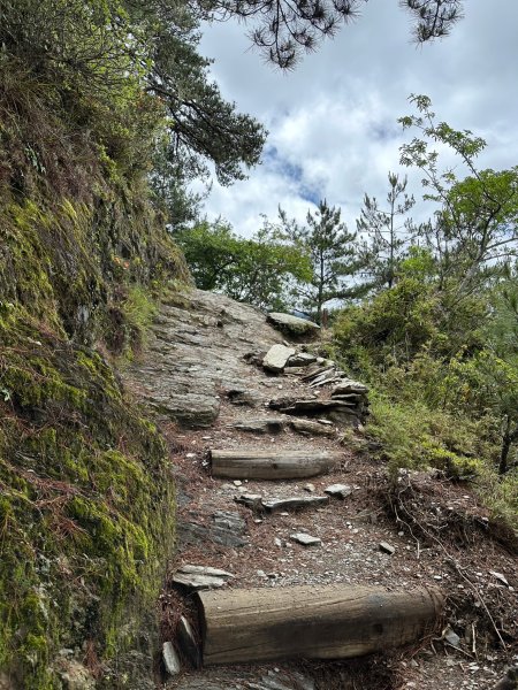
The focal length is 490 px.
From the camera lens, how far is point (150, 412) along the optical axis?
16.1ft

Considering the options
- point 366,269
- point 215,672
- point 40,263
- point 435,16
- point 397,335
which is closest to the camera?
point 215,672

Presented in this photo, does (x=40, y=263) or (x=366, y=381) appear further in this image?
(x=366, y=381)

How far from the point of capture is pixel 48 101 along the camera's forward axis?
467 centimetres

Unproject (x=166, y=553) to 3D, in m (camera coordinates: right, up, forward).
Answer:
(-0.58, -1.31, 3.04)

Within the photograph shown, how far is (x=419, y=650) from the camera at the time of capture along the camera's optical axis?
3.03m

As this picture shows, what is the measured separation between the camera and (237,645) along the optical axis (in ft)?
8.57

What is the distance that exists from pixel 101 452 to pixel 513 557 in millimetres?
3354

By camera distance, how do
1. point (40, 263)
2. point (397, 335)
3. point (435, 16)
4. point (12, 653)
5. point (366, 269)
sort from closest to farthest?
point (12, 653)
point (40, 263)
point (435, 16)
point (397, 335)
point (366, 269)

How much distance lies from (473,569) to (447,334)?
7963 mm

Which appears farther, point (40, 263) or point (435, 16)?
point (435, 16)

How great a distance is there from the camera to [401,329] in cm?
1024

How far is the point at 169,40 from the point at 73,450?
937 cm

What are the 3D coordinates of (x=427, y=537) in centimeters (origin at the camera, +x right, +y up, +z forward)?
(135, -154, 388)

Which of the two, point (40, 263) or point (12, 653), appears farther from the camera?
point (40, 263)

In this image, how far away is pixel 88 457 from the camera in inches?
101

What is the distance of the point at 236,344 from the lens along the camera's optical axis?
10.0 meters

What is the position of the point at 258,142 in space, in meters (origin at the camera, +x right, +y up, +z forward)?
(-0.01, 4.65, 11.10)

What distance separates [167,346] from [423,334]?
540 cm

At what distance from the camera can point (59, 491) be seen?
221cm

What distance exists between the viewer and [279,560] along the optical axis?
3529mm

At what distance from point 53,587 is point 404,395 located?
21.8 ft

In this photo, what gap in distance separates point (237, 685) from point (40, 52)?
504 cm
